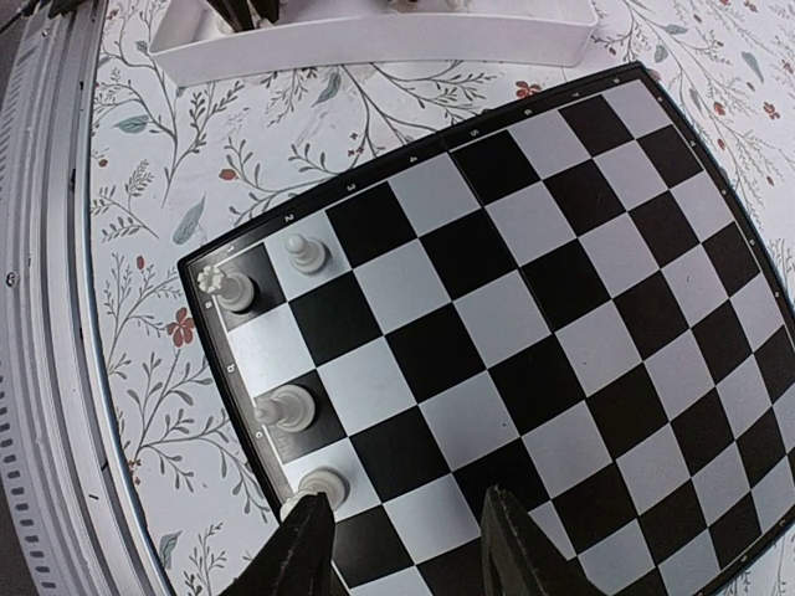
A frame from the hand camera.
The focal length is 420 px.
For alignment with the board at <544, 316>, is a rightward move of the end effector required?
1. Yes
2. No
1
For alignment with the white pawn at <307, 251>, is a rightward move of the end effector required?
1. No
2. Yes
1
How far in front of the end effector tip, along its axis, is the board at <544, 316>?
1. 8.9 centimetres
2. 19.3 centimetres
1
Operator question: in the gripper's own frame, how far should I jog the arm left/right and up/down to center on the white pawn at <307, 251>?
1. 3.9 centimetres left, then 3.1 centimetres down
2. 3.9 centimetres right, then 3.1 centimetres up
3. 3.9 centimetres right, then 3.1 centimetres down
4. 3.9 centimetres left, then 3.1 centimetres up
4
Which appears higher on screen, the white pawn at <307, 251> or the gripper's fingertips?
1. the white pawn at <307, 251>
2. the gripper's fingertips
1
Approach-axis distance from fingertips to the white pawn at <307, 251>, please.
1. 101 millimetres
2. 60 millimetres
1
